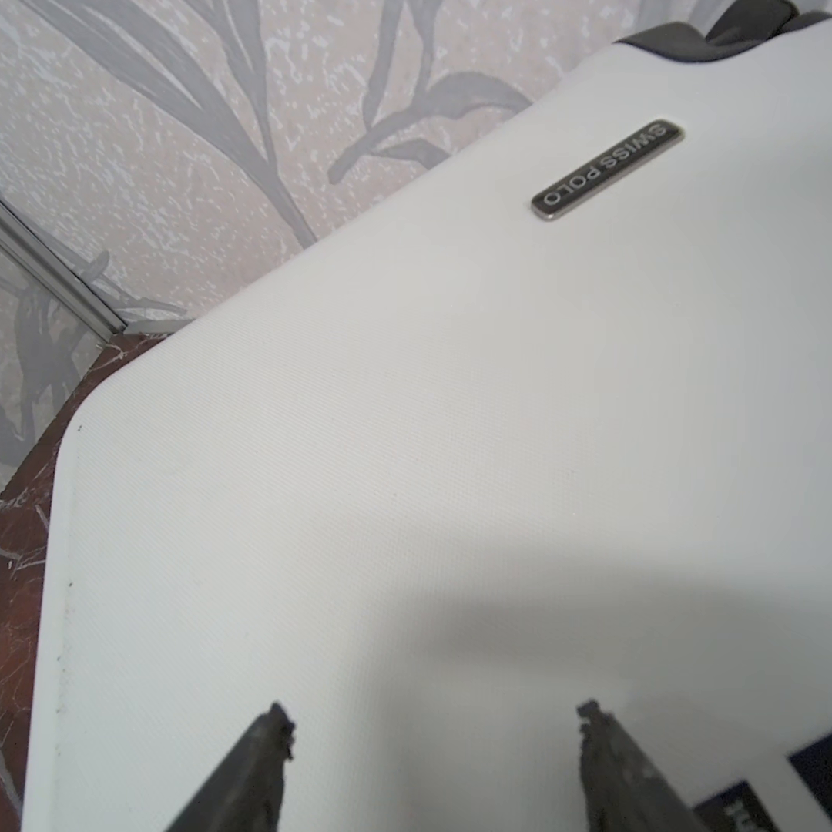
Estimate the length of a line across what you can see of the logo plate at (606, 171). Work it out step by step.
Actual span ≈ 5.7 cm
Edges: (535, 212), (675, 125)
Span in pixels = √((675 − 535)² + (212 − 125)²) = 165 px
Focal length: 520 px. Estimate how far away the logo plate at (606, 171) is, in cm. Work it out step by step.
Depth = focal length × actual span ÷ span in pixels = 520 × 5.7 ÷ 165 = 18.0 cm
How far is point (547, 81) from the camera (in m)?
0.338
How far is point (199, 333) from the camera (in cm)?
21.7
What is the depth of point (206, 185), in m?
0.497
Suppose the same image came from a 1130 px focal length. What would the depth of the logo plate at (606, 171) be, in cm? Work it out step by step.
Depth = focal length × actual span ÷ span in pixels = 1130 × 5.7 ÷ 165 = 39.0 cm
